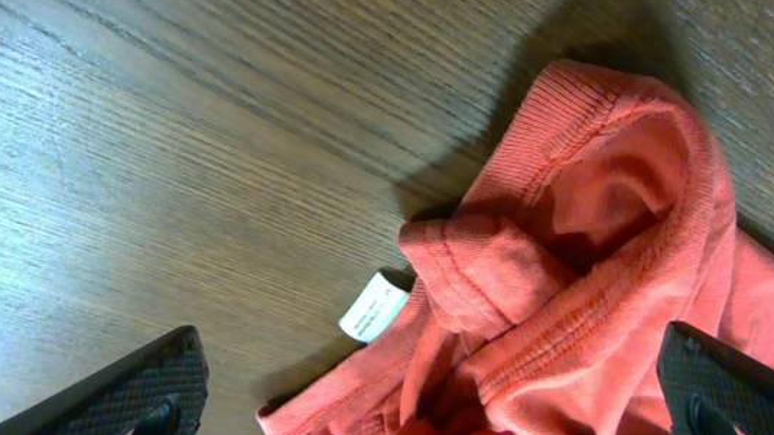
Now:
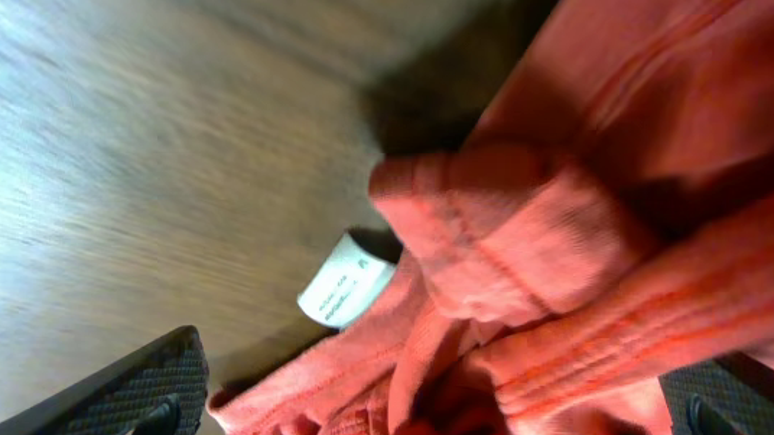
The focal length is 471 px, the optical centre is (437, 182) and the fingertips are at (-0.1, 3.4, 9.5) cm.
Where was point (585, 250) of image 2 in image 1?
[524, 276]
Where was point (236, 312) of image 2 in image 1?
[293, 333]
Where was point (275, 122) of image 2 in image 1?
[343, 200]
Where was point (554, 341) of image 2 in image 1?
[513, 342]
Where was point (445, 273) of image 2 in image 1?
[442, 293]
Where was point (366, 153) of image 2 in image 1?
[395, 220]
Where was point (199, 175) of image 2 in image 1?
[292, 232]
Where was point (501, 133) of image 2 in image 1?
[473, 208]
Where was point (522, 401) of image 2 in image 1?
[494, 387]
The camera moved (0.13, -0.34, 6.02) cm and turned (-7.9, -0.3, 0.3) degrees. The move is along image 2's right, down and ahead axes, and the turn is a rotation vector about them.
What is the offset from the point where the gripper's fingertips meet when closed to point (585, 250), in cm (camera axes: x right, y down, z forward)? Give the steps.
Match in image 1: (524, 276)
Lens distortion: small
Corrected for the turn = (524, 276) rotated by (7.9, 0.3, -0.3) degrees = (525, 209)
Disparity in x = 525 - 585 = -60 px
Pixels from centre = 525 - 437 = 88 px
Depth = (focal length * move right - pixels from centre * move ahead) / disparity = (471 * 0.13 - 88 * 6.02) / (-60) = (61.23 - 529.76) / (-60) = -468.53 / (-60) = 7.8 cm
Right of the camera = (x - centre x) * depth / focal length = (585 - 437) * 7.8 / 471 = 2.5 cm
Down from the camera = (y - centre y) * depth / focal length = (250 - 182) * 7.8 / 471 = 1.1 cm
From the fingertips = (right, down, depth) - fingertips = (2.5, 1.1, 7.8) - (-0.1, 3.4, 9.5) = (2.6, -2.3, -1.7) cm
If I closed now, would that point be between the fingertips? no
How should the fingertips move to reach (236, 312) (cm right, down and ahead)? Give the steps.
Match in image 1: (293, 333)
Lens distortion: small
Corrected for the turn = (293, 333) rotated by (7.9, 0.3, -0.3) degrees = (301, 265)
Disparity in x = 301 - 236 = 65 px
Pixels from centre = 301 - 437 = -136 px
Depth = (focal length * move right - pixels from centre * move ahead) / disparity = (471 * 0.13 - (-136) * 6.02) / 65 = (61.23 - (-818.72)) / 65 = 879.95 / 65 = 13.5 cm
Right of the camera = (x - centre x) * depth / focal length = (236 - 437) * 13.5 / 471 = -5.8 cm
Down from the camera = (y - centre y) * depth / focal length = (312 - 182) * 13.5 / 471 = 3.7 cm
From the fingertips = (right, down, depth) - fingertips = (-5.8, 3.7, 13.5) - (-0.1, 3.4, 9.5) = (-5.7, 0.3, 4.0) cm
If I closed now, would that point be between the fingertips? no
